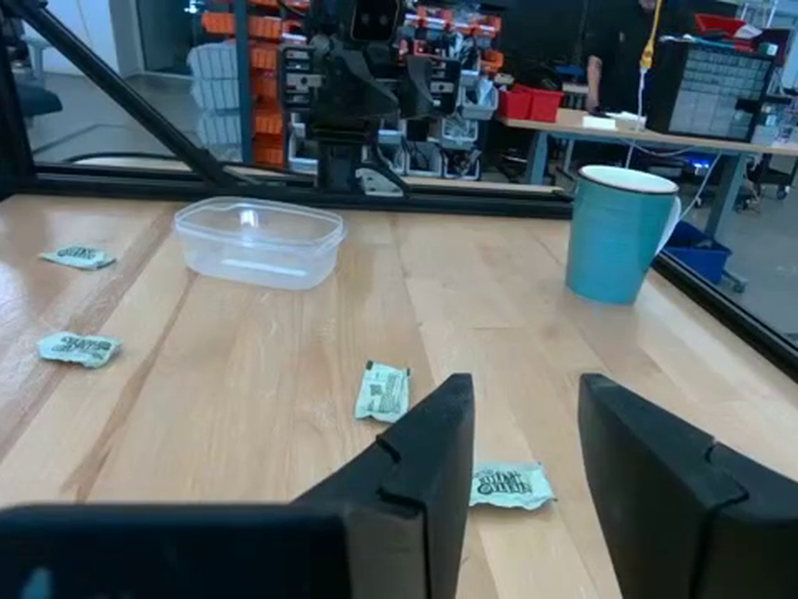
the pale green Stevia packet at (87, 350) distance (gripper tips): 36cm
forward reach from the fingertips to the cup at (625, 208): 39cm
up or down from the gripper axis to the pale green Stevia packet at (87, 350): down
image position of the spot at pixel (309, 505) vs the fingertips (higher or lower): lower
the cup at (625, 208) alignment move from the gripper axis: 13cm right / 4cm down
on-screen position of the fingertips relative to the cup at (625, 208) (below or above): below
